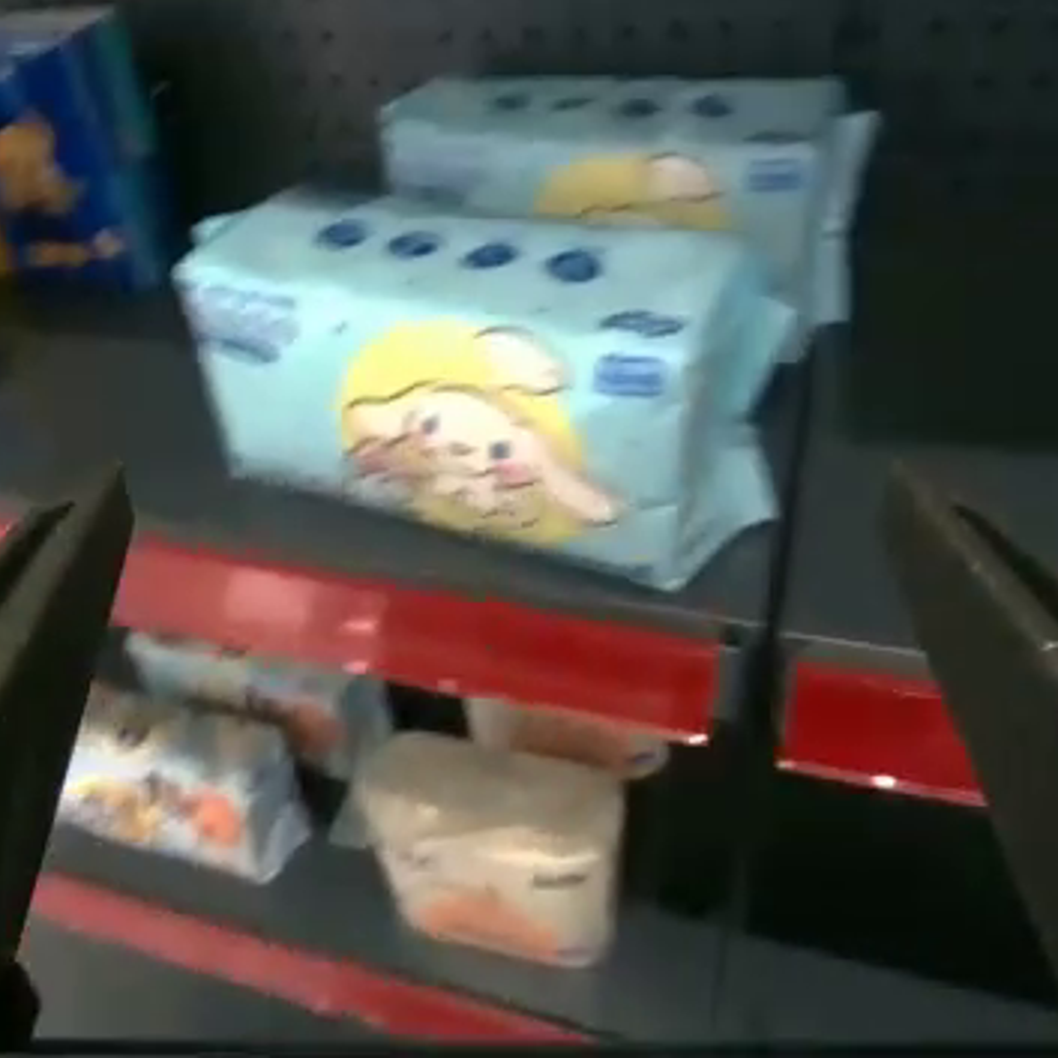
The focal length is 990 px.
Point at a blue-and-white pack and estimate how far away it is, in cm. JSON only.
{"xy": [487, 373], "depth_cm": 32.7}
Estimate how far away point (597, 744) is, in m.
0.742
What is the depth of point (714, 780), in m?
0.746
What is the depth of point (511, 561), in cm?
37.3
